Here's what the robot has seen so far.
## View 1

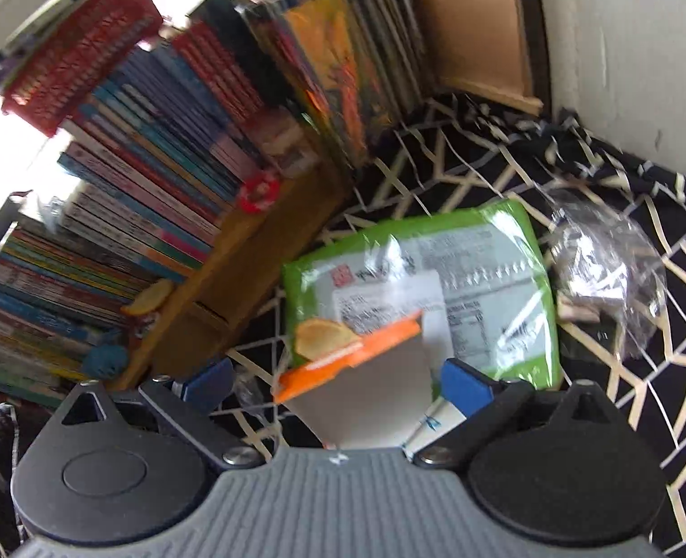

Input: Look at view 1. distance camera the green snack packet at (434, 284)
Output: around 282 millimeters
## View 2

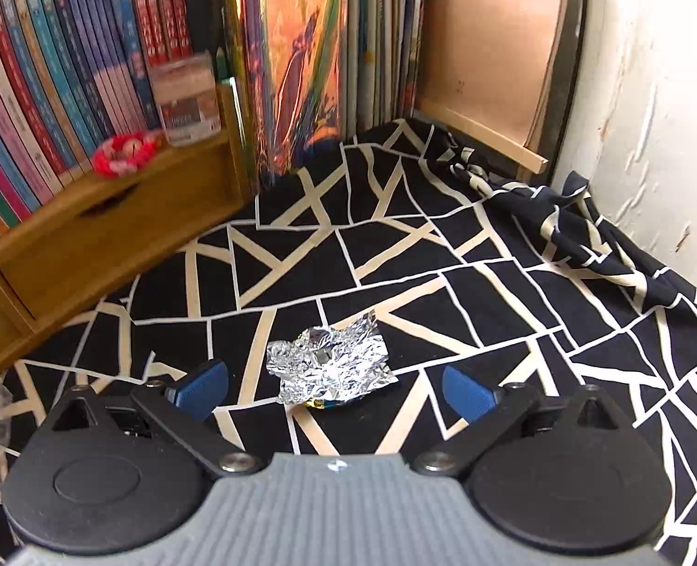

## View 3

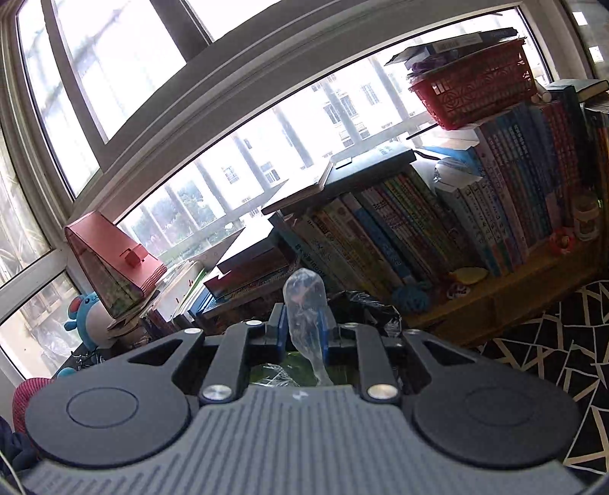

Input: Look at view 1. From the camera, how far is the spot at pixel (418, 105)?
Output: around 402 millimeters
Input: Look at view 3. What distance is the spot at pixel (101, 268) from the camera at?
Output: around 518 millimeters
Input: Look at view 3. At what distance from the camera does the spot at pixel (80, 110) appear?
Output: around 470 millimeters
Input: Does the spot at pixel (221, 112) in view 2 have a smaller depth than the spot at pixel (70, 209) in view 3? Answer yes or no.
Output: yes
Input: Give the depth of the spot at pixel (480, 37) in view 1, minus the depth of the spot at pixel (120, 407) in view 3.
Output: 253 millimeters
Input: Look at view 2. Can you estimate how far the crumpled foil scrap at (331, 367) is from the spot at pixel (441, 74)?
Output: around 308 millimeters
